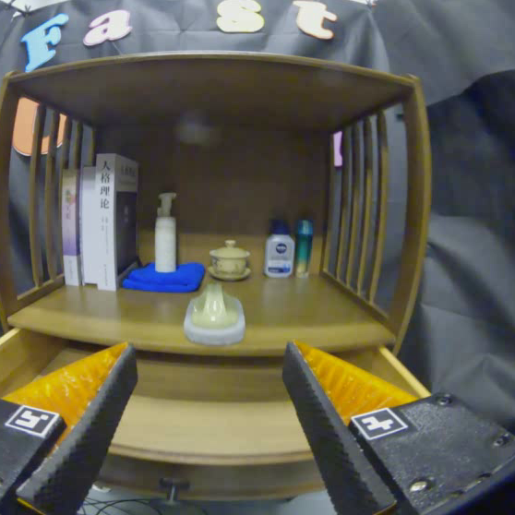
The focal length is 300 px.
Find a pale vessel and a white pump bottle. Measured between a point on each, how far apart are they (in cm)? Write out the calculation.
Pale vessel: pixel (214, 315), depth ≈ 33.2 cm
White pump bottle: pixel (165, 233), depth ≈ 60.6 cm
Offset in the image plane ≈ 14.9 cm
Depth offset = 60.6 − 33.2 = 27.4 cm
Distance = √(offset in the image plane² + depth offset²) = √(14.9² + 27.4²) = 31.2 cm
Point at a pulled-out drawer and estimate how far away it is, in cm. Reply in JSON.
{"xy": [209, 425], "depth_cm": 27.9}
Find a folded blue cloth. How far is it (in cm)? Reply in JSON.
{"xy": [165, 278], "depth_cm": 52.4}
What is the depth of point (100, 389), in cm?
9.4
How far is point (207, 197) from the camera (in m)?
0.638
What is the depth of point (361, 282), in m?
0.452
